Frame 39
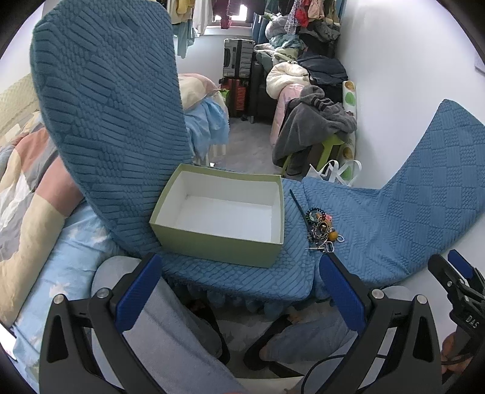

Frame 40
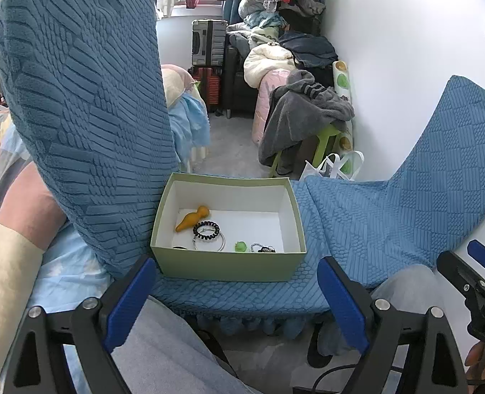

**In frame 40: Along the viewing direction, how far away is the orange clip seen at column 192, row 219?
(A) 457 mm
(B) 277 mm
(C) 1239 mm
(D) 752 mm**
A

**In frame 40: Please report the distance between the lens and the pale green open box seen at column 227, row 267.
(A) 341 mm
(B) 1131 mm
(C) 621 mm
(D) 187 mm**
A

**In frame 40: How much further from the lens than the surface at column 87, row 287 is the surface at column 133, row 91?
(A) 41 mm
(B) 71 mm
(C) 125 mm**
B

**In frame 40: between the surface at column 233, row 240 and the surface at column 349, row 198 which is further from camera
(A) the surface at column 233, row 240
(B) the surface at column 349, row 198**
B

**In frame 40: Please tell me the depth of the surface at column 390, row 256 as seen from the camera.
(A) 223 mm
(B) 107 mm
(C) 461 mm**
C

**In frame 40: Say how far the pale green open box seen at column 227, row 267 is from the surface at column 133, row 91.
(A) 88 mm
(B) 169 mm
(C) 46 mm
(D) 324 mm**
D

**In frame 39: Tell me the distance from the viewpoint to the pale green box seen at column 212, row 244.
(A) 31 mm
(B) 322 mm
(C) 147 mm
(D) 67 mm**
B

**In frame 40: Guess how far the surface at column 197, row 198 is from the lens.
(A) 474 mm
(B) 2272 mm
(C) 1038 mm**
A

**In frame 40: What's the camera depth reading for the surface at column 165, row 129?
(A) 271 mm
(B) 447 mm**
B

